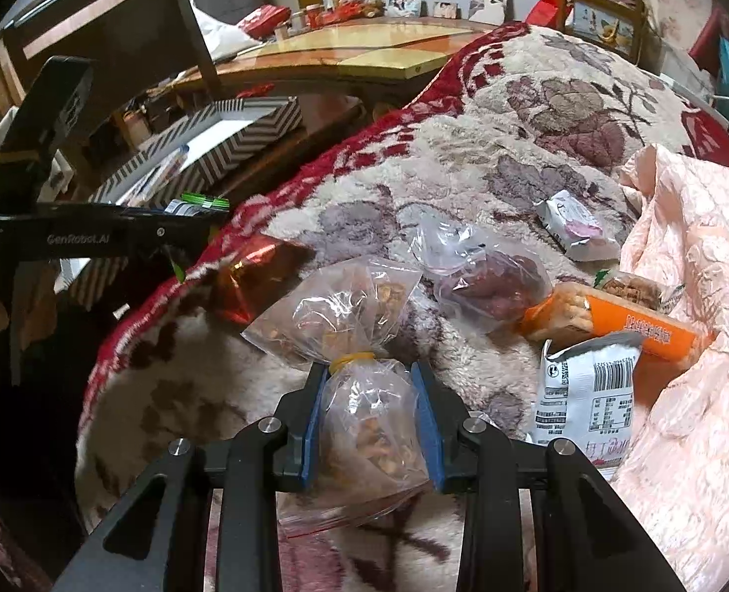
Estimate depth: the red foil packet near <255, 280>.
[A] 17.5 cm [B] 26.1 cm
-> A
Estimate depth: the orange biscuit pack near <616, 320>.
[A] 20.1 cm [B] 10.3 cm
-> B
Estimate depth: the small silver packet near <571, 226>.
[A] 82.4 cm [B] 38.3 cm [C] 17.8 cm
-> C
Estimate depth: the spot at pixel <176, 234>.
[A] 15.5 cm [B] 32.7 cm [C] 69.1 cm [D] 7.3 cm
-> A
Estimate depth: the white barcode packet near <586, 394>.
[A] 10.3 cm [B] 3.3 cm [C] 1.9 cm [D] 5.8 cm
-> A
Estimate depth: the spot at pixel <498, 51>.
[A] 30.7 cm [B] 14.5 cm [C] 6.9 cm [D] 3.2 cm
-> A
